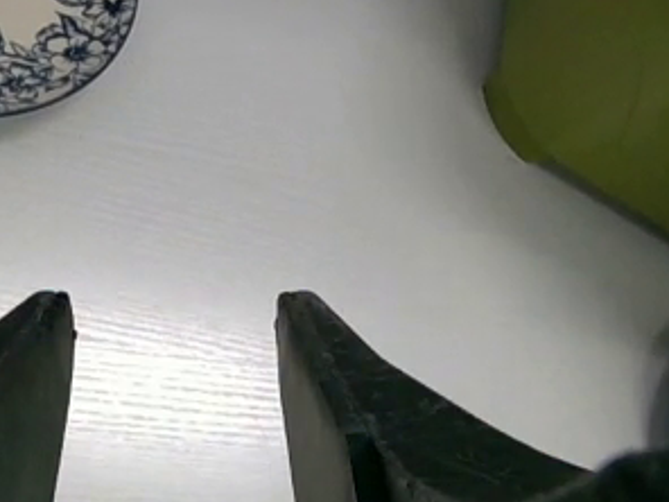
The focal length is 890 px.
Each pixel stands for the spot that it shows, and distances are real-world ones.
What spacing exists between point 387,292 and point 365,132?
0.104m

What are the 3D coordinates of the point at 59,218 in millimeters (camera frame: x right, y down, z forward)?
(-133, -16, 415)

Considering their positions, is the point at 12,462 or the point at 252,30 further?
the point at 252,30

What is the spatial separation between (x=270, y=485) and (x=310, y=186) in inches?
6.74

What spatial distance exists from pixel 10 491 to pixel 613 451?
516 mm

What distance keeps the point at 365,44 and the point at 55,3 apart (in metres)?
0.213

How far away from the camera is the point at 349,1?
1.932ft

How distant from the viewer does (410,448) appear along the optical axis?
0.083 metres

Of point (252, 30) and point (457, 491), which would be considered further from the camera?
point (252, 30)

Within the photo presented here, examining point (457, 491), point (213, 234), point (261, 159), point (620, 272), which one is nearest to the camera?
point (457, 491)

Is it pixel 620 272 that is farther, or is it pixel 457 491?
pixel 620 272

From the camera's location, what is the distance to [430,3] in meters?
0.634

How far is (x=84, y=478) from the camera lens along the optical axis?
0.379 meters

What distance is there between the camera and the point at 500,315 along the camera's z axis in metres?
0.556

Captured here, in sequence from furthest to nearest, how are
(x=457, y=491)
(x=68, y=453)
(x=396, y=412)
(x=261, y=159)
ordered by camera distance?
1. (x=261, y=159)
2. (x=68, y=453)
3. (x=396, y=412)
4. (x=457, y=491)

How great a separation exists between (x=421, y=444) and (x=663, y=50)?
0.480m

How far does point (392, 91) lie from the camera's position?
22.79 inches

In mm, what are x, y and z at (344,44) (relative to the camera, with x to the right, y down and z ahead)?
(6, -133, 571)

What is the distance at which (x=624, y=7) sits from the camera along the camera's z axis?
52.2cm

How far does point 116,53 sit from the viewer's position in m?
0.441

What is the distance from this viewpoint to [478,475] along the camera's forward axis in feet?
0.244

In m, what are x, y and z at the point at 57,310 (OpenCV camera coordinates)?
(-0.044, 0.010, 0.136)

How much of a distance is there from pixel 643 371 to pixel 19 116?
42.5cm
